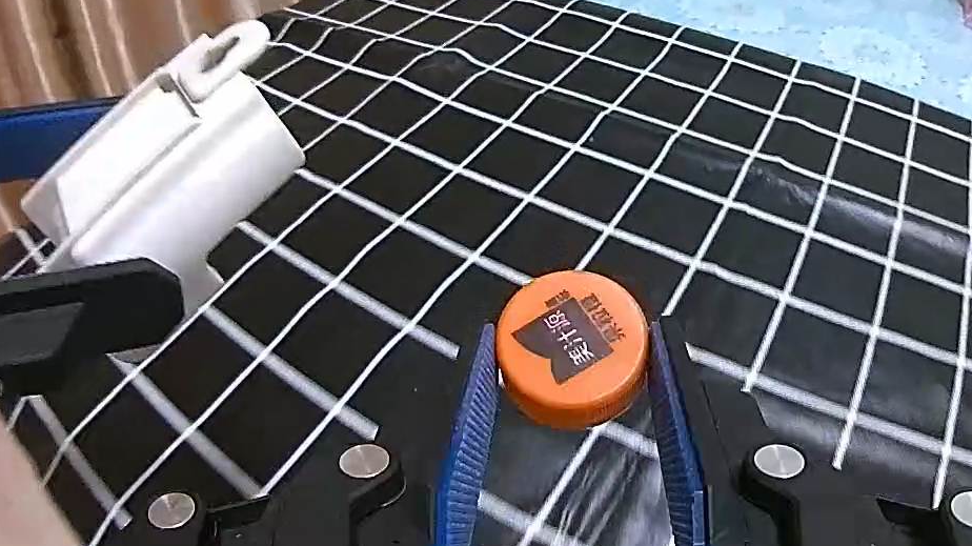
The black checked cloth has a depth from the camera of thirty centimetres.
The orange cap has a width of three centimetres.
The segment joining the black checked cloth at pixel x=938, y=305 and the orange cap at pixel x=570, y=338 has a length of twenty-seven centimetres.
